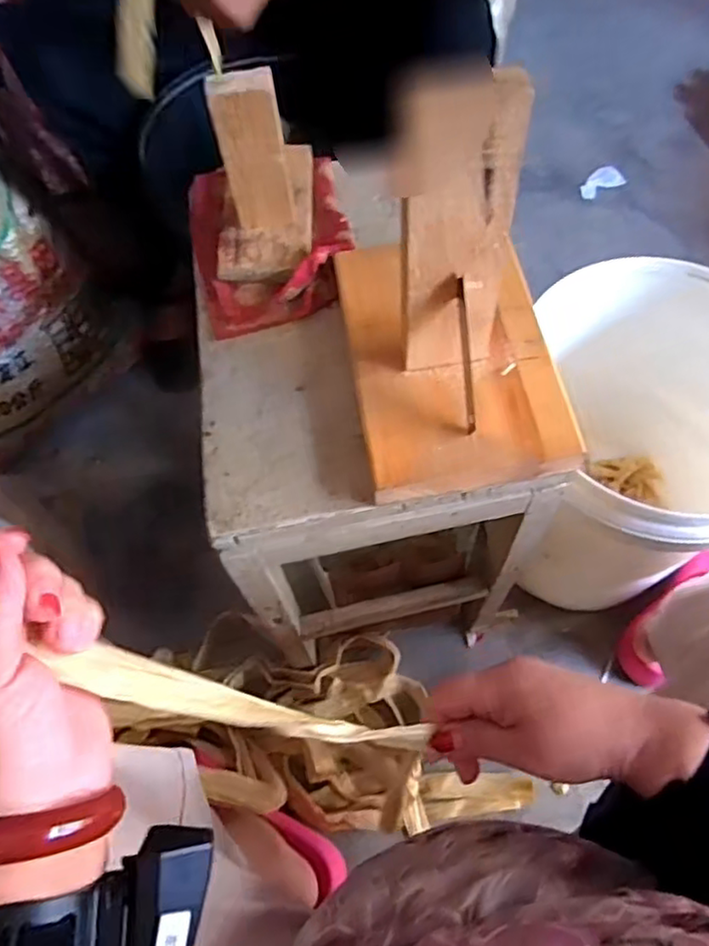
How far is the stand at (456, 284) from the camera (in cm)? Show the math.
Edges: (423, 76), (478, 488)
Real span ≈ 24.6 cm
Span in pixels = √((478 - 423)² + (488 - 76)²) = 416 px
Focal length ≈ 660 px
Depth = focal length · real span / span in pixels = 660 · 24.6 / 416 = 39.0 cm
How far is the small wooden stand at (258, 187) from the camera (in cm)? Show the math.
Edges: (256, 68), (269, 282)
Real span ≈ 16.0 cm
Span in pixels = √((269 - 256)² + (282 - 68)²) = 214 px
Depth = focal length · real span / span in pixels = 660 · 16.0 / 214 = 49.3 cm
